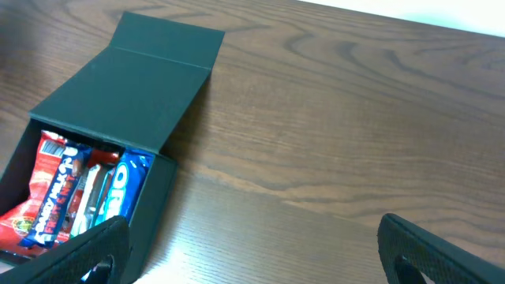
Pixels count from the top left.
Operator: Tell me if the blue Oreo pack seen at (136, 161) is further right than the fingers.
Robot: No
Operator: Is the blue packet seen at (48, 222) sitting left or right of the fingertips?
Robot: Left
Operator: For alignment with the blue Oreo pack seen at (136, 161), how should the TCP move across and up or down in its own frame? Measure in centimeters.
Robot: Left: 14.9 centimeters; down: 9.1 centimeters
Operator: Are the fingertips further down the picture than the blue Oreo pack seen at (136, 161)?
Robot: Yes
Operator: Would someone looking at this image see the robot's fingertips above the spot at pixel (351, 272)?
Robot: Yes
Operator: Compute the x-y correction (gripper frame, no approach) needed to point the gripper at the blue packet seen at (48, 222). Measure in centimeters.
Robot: Left: 25.7 centimeters; down: 15.6 centimeters
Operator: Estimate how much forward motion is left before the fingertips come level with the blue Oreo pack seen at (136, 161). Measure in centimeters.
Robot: About 21.7 centimeters
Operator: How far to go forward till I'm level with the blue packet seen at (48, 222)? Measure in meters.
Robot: About 0.175 meters
